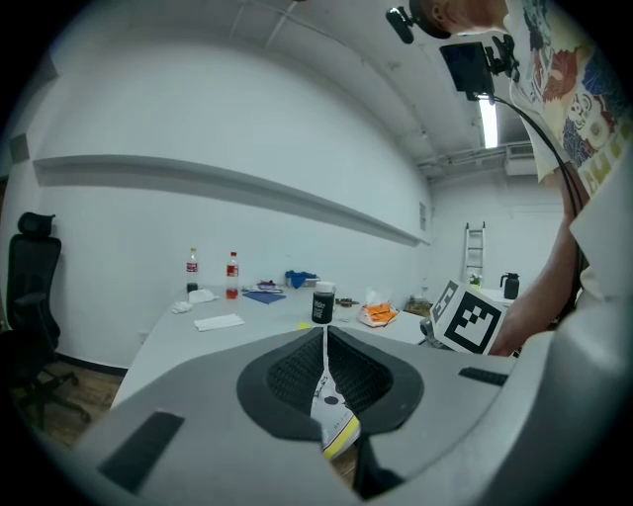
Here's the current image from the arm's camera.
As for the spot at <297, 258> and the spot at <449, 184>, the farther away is the spot at <449, 184>.
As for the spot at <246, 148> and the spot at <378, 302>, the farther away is the spot at <246, 148>.
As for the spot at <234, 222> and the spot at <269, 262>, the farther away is the spot at <269, 262>.
